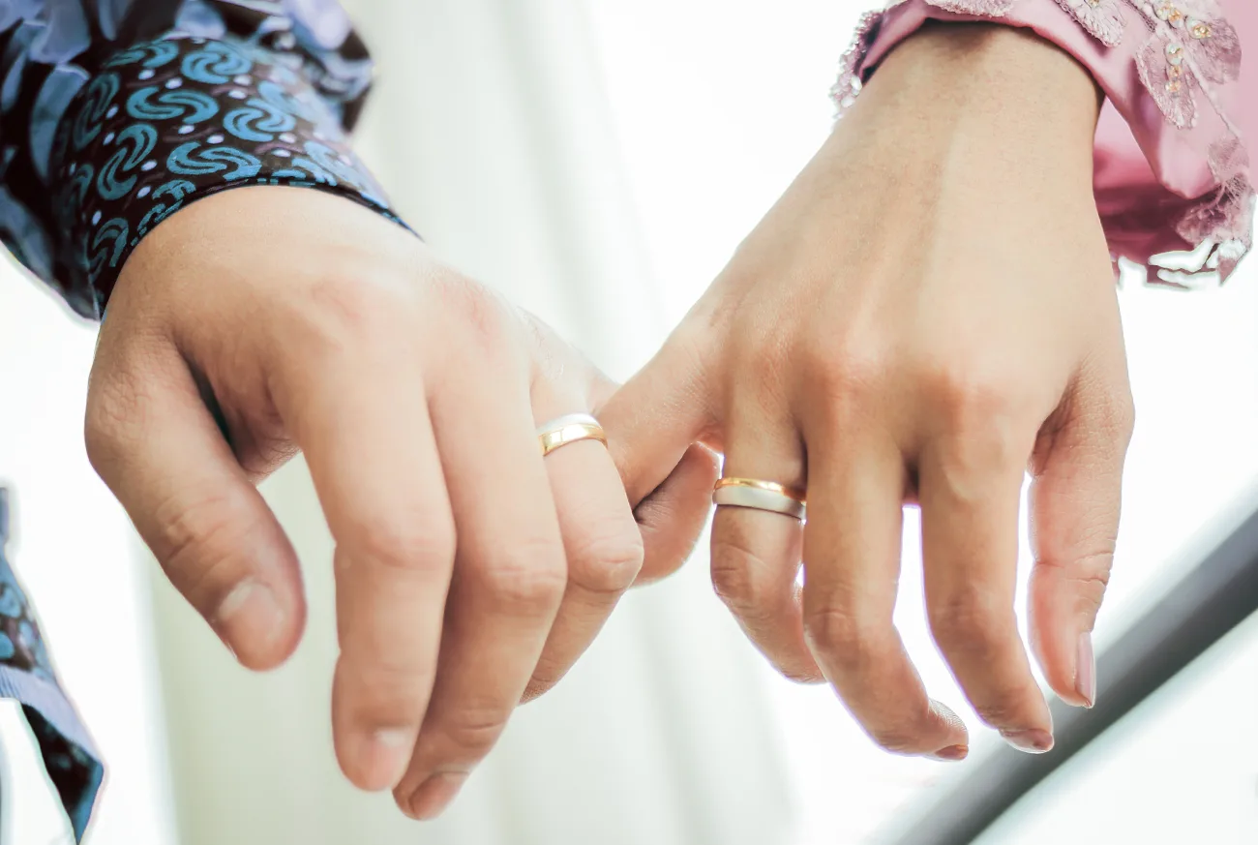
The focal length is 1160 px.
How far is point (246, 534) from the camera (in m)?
0.197
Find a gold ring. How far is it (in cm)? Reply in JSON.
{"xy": [760, 497], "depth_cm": 23.0}
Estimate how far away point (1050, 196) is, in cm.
22.9
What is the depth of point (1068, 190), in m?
0.231
